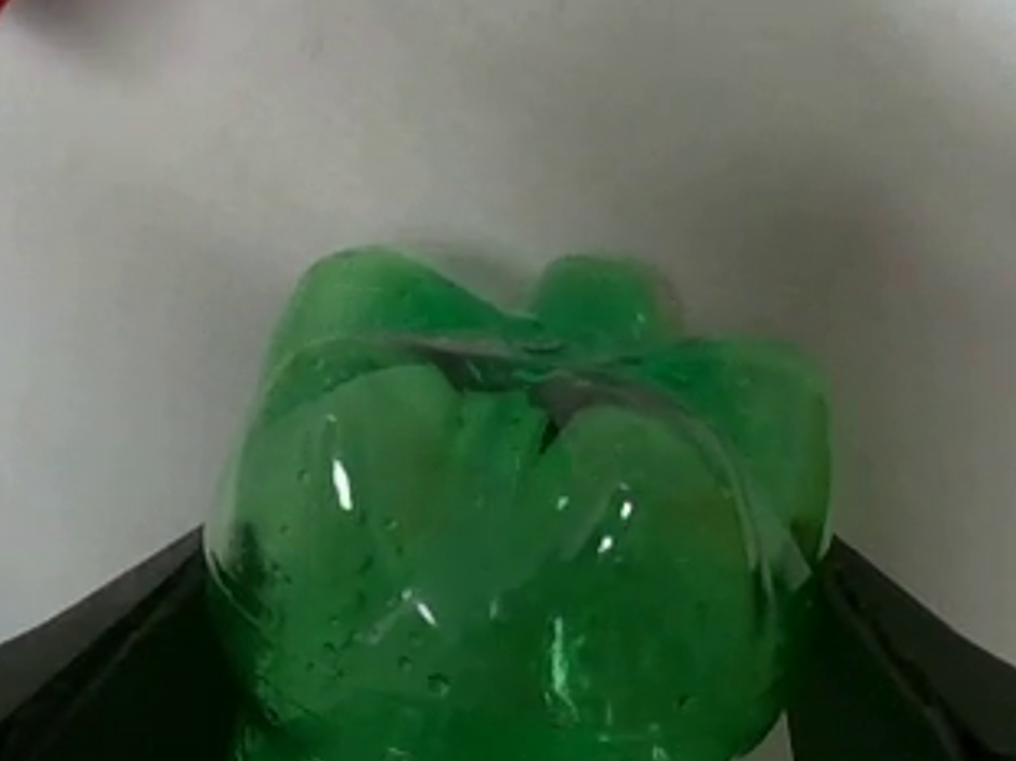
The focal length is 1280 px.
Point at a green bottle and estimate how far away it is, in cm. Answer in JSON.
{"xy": [517, 540], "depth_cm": 10.9}
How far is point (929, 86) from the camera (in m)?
0.143
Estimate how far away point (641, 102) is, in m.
0.148
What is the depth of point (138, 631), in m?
0.108
